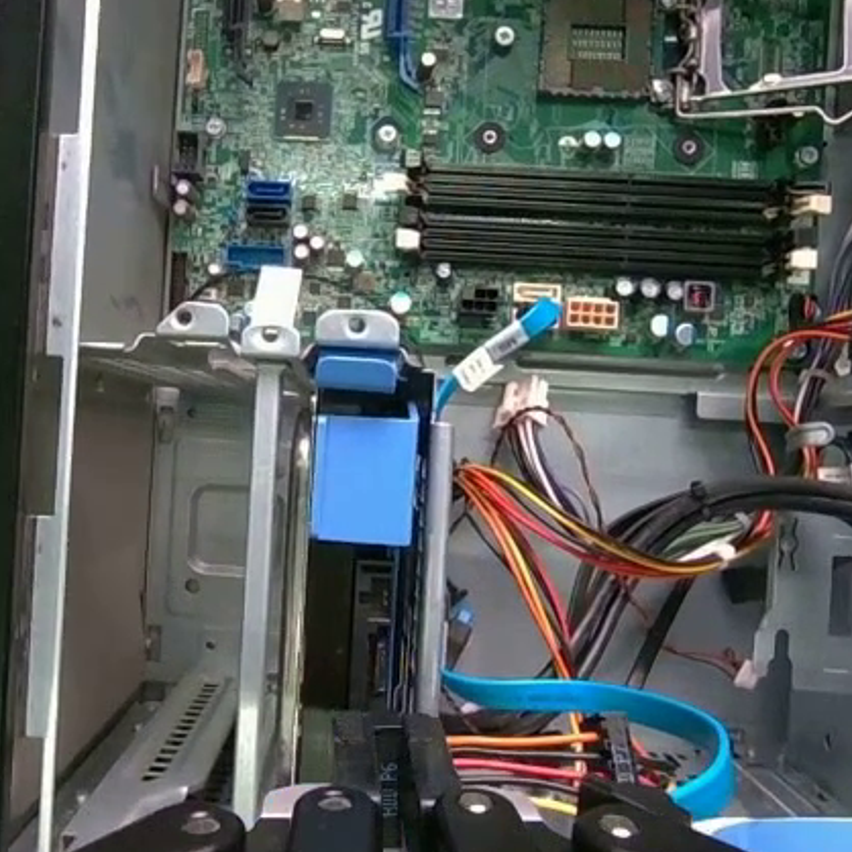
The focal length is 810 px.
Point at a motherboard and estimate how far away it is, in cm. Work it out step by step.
Position in the image: (431, 123)
Endpoints: (176, 147), (822, 152)
Apparent span = sqrt((822 - 176)^2 + (152 - 147)^2) = 646 px
Actual span ≈ 24.2 cm
Depth = focal length * actual span / apparent span = 810 * 24.2 / 646 = 30.3 cm
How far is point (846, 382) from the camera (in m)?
0.274
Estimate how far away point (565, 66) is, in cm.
30.2
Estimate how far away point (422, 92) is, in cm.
30.5
